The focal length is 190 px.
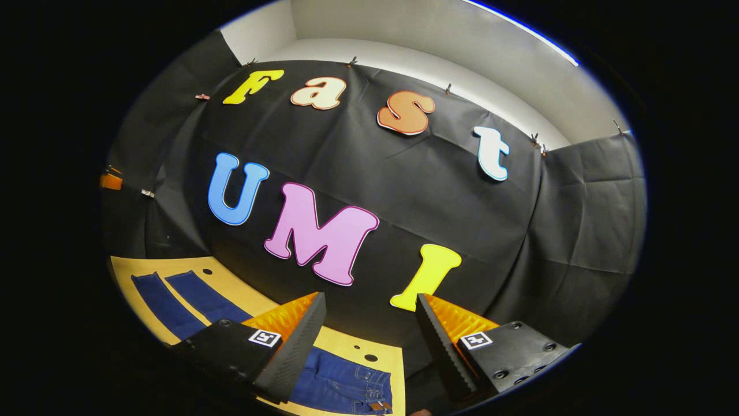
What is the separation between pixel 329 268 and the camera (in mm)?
631

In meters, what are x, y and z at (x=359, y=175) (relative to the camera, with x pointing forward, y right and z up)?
(0.655, -0.039, 0.150)

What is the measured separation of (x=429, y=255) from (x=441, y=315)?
0.537 meters

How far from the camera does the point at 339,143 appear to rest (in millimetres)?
667

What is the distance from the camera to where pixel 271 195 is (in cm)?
67.8

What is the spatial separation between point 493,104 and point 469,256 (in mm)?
965

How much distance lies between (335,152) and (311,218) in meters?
0.296

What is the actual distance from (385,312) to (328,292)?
0.774 feet

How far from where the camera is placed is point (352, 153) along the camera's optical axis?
0.659m

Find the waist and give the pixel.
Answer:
[346,384]

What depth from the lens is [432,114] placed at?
0.667 meters

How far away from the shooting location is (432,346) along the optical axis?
0.075m

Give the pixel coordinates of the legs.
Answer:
(173, 300)

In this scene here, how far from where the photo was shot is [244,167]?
0.619 m

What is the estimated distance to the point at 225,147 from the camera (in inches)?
24.43

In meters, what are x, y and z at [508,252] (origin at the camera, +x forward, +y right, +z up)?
(0.577, 0.558, -0.184)
